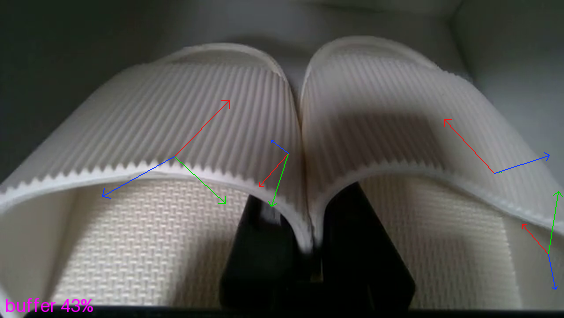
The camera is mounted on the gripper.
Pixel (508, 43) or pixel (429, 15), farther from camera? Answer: Pixel (429, 15)
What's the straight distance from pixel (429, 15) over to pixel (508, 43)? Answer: 7.8cm
